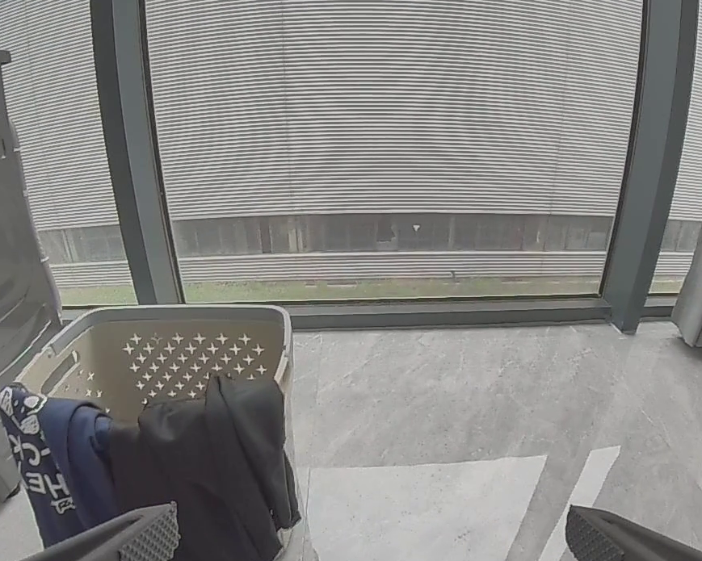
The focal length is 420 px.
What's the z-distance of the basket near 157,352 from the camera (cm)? Estimated at 69.5 cm.
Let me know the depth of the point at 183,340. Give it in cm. It's roughly 68.5 cm from the lens.
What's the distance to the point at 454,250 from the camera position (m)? Depth: 1.286 m.
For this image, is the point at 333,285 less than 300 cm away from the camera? yes
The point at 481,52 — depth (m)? It's 1.045 m away.
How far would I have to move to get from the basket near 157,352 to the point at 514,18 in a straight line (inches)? My estimate is 47.1 in.
